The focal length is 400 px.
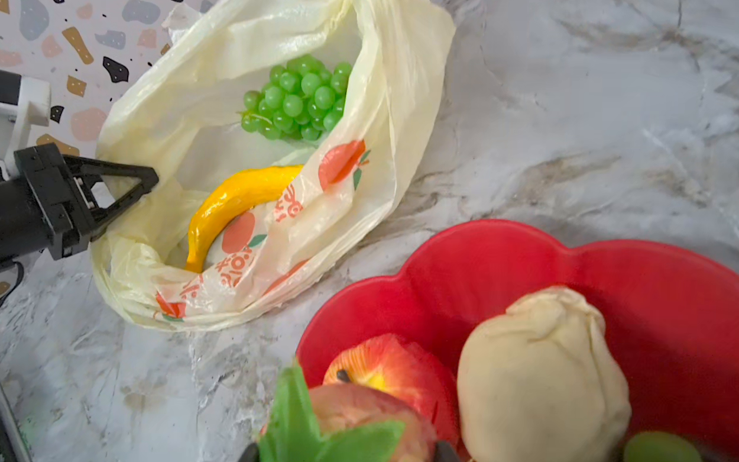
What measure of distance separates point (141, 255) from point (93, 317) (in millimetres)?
142

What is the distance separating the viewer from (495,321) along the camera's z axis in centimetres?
18.4

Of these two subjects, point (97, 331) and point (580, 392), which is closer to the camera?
point (580, 392)

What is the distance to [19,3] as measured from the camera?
1.726 ft

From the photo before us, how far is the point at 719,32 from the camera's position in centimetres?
27.6

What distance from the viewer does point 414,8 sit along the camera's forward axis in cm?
24.0

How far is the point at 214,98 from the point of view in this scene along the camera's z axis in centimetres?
37.4

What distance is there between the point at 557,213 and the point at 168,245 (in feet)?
1.15

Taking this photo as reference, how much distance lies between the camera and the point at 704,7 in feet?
0.96

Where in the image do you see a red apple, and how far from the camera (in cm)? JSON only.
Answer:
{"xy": [392, 370], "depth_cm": 17.9}

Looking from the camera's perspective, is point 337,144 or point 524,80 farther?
point 524,80

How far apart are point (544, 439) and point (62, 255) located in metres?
0.39

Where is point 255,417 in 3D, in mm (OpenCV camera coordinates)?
(-82, 124, 278)

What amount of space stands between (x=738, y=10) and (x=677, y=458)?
11.37 inches

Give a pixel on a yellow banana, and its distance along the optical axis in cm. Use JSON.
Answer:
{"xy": [237, 198], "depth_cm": 37.2}

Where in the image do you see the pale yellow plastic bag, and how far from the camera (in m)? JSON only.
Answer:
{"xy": [280, 19], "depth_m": 0.326}

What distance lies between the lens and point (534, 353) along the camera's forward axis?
0.17m

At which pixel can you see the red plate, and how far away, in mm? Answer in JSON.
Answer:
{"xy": [650, 302], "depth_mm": 185}

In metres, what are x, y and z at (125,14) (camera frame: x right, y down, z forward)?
(-0.395, -0.324, 0.623)

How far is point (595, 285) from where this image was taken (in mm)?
196

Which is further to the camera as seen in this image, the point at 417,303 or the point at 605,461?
the point at 417,303
